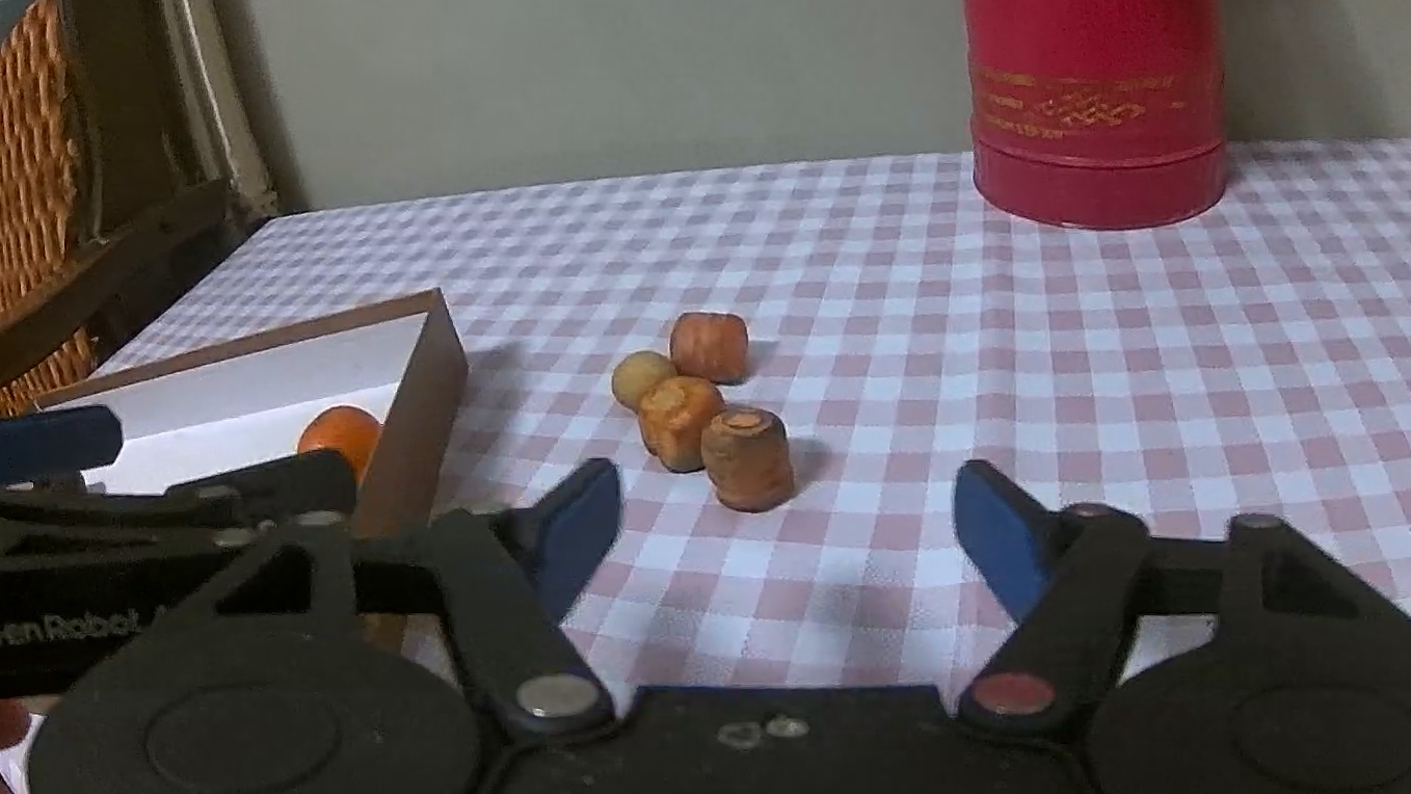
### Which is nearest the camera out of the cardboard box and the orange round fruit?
the orange round fruit

